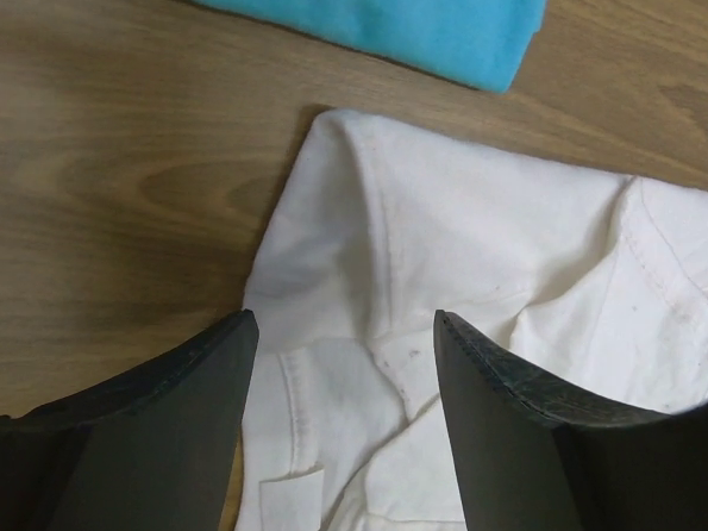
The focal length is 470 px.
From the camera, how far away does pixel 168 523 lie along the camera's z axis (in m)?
0.087

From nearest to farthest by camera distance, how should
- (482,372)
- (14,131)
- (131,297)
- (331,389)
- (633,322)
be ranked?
1. (482,372)
2. (14,131)
3. (131,297)
4. (331,389)
5. (633,322)

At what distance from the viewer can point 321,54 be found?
0.148m

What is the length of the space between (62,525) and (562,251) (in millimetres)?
201

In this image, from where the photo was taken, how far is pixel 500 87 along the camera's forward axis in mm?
167

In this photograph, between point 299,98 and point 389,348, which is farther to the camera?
point 389,348

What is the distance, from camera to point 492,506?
0.089 m

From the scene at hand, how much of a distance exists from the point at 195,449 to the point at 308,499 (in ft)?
0.377

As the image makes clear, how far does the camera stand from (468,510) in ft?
0.361

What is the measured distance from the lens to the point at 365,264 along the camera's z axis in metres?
0.167

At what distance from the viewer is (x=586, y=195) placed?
0.203 meters

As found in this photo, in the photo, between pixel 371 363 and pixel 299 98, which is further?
pixel 371 363

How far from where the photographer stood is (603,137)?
20.9 cm

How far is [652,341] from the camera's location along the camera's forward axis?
255 mm

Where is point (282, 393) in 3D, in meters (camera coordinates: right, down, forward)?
(-0.028, 0.050, 0.180)

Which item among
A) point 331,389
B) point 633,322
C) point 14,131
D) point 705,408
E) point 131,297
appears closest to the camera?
point 705,408

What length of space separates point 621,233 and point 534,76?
8.7 centimetres

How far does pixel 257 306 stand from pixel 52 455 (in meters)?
0.110

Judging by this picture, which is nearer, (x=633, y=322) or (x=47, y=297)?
(x=47, y=297)

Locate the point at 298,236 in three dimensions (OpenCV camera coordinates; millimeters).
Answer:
(-19, -10, 160)

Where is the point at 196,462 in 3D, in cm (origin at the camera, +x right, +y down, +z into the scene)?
(-3.4, 4.3, 10.1)

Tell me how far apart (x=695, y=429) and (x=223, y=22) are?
14.4 cm

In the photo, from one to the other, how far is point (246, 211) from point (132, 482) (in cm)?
9.7
